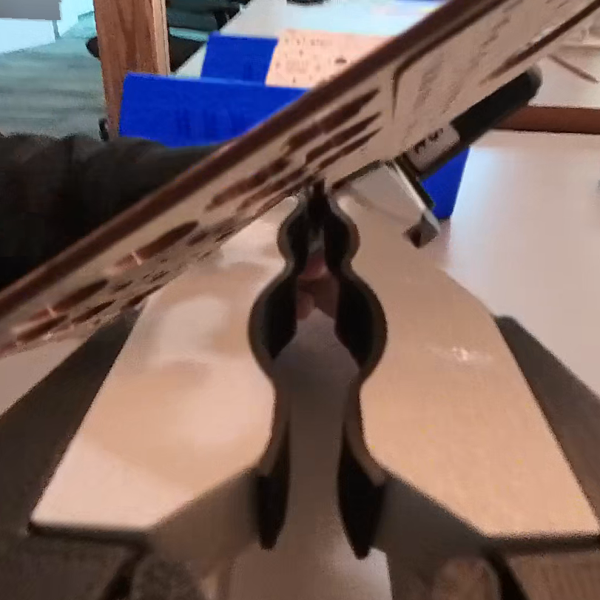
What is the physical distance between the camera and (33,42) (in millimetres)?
4723

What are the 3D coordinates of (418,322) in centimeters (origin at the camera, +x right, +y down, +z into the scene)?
(1.9, 0.3, 9.3)

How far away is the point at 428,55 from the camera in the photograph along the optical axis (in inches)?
3.07

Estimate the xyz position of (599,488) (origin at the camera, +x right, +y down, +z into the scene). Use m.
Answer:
(0.035, 0.021, 0.069)

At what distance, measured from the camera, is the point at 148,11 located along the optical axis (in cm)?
172.6

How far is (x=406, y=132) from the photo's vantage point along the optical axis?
0.136m

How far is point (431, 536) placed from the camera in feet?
0.228

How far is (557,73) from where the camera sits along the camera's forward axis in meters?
0.874

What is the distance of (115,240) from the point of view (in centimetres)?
8.1

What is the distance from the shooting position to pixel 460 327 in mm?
92

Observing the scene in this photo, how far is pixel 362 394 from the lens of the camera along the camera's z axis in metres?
0.081

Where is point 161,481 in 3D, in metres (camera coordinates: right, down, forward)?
(-0.016, 0.020, 0.071)
